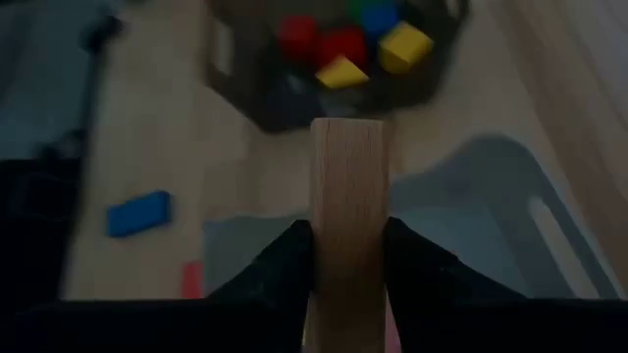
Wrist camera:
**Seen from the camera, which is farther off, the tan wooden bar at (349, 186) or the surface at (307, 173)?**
The surface at (307, 173).

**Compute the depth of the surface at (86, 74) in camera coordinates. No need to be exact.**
Maybe 42 cm.

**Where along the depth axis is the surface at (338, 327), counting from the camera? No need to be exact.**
Estimated at 10 cm.

